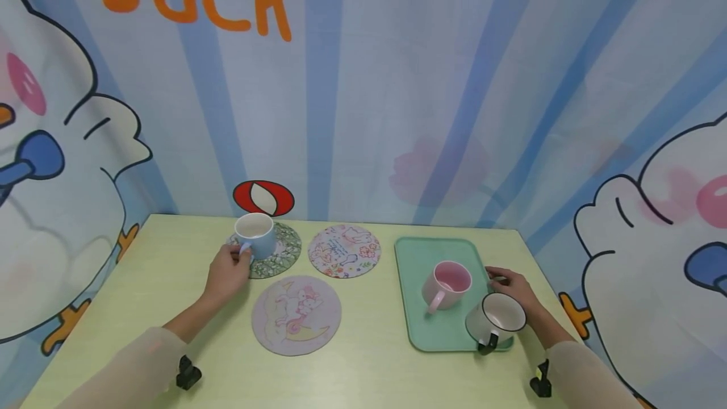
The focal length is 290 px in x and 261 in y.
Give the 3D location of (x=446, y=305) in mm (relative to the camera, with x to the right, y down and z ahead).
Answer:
(175, 238, 632)

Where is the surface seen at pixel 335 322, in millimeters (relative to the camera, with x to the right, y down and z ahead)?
(-58, 260, 589)

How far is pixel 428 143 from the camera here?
2.030 ft

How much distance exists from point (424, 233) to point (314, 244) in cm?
30.0

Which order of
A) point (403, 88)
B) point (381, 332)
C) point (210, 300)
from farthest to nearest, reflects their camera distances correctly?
point (381, 332), point (403, 88), point (210, 300)

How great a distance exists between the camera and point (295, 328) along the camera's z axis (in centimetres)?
56.8

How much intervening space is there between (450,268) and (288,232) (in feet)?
1.310

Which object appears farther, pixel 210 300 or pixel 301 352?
pixel 301 352

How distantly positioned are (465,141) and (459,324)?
425 millimetres

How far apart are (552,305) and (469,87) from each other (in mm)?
572

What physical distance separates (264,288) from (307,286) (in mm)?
88

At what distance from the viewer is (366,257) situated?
717 mm

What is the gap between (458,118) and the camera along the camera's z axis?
1.903 ft

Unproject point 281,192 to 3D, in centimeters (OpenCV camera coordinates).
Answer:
(-19.6, -3.2, 69.3)

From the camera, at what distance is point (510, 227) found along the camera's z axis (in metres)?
0.835

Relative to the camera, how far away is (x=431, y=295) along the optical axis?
2.131ft

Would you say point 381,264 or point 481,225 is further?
point 481,225

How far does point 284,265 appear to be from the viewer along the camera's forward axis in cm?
66.9

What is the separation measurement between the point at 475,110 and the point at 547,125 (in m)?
0.168

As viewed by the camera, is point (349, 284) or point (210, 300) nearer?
point (210, 300)

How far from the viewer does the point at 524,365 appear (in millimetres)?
581

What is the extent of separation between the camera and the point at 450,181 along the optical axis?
71.0 centimetres

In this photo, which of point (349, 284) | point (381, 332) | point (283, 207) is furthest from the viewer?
point (283, 207)
